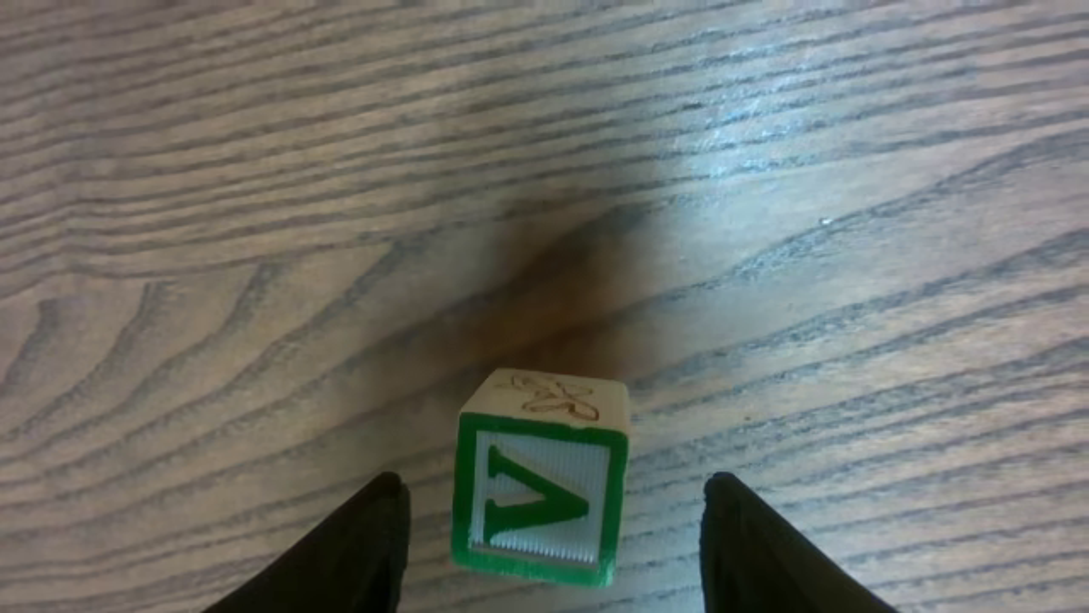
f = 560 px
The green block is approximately 3 centimeters in width.
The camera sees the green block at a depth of 9 centimeters.
